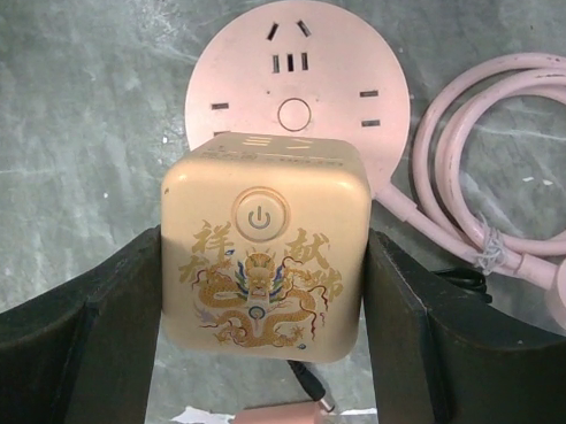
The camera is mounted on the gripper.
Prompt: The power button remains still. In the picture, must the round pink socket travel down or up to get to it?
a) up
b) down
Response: b

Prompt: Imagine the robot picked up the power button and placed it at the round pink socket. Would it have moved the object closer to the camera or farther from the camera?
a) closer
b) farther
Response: b

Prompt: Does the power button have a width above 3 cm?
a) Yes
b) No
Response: b

